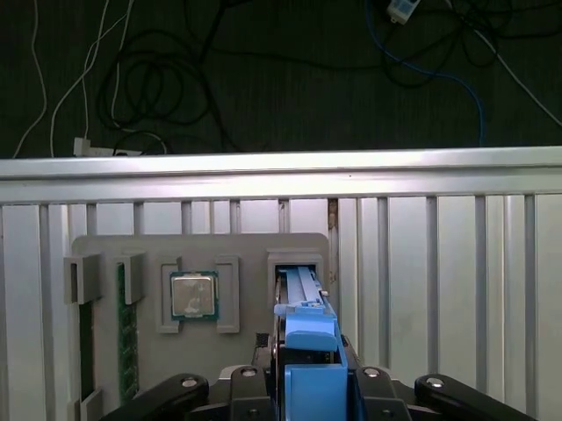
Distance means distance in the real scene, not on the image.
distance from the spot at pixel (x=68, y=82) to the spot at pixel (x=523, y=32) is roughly one hundred forty-eight centimetres
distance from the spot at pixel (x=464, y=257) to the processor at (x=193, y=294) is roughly twenty-two centimetres
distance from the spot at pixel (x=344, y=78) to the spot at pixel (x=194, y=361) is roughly one hundred three centimetres
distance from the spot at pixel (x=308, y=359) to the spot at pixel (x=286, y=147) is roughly one hundred two centimetres
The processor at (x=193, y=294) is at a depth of twenty-seven centimetres.
